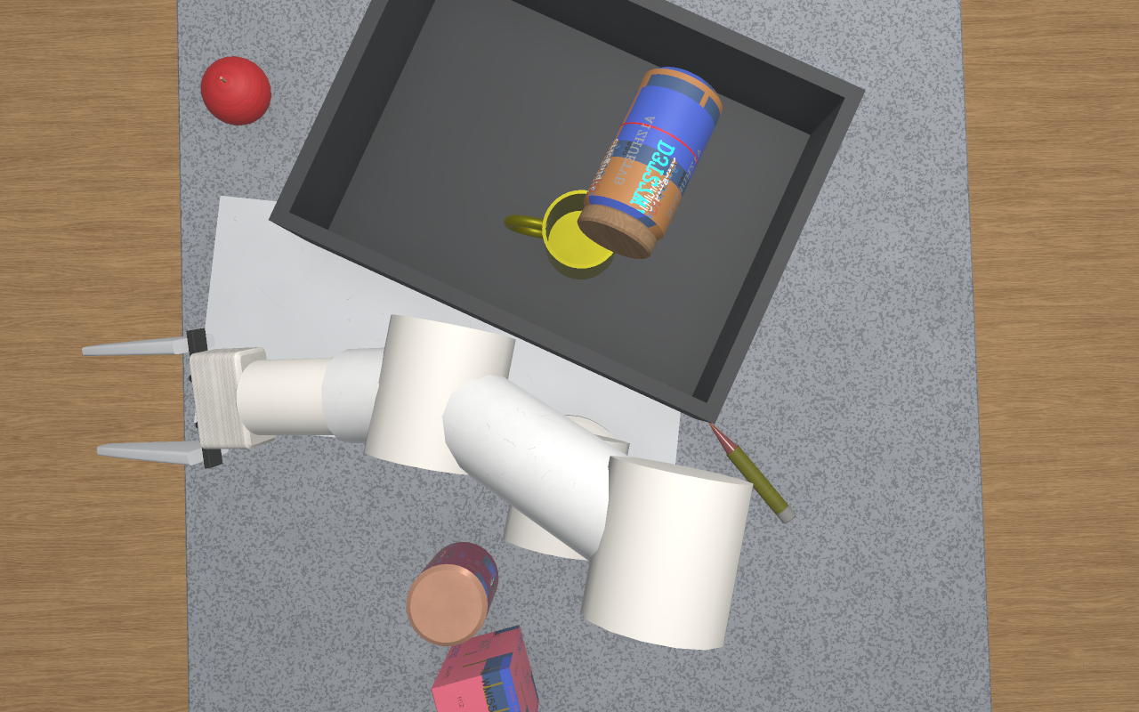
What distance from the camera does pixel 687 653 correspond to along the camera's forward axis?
2.950 feet

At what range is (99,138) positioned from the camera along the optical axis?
5.972 feet

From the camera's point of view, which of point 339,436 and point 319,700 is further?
point 319,700

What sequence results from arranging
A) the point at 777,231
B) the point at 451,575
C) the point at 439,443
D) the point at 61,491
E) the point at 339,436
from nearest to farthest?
the point at 439,443
the point at 339,436
the point at 451,575
the point at 777,231
the point at 61,491

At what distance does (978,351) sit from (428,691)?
1.304 metres

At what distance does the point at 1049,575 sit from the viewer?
1.784m

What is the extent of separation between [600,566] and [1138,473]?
1631 mm

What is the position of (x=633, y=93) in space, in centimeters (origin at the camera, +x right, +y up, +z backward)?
(6.0, 24.7, -91.3)

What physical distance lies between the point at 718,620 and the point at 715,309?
0.428 m

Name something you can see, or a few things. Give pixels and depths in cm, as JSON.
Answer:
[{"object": "mug", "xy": [565, 238], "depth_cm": 90.5}, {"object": "can", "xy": [453, 594], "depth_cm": 78.1}]

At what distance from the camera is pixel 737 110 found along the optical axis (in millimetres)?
912

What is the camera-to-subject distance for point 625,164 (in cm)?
76.2

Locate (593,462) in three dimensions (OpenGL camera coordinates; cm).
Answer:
(1.4, -6.1, -55.4)

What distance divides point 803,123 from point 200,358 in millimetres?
560

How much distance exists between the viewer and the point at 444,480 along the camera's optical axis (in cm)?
90.6

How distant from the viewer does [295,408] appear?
645 mm

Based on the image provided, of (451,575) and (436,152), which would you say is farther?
(436,152)

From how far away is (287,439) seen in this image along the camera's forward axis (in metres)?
0.908
